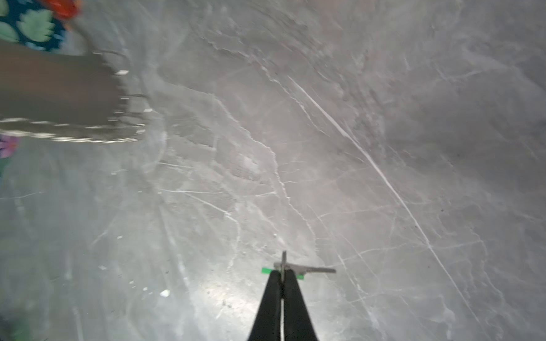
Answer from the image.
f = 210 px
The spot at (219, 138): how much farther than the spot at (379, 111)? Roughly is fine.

roughly 0.06 m

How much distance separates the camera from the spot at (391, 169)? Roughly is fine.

roughly 0.25 m

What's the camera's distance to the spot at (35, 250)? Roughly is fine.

roughly 0.40 m

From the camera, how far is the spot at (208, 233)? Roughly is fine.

roughly 0.31 m

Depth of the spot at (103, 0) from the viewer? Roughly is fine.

roughly 0.48 m

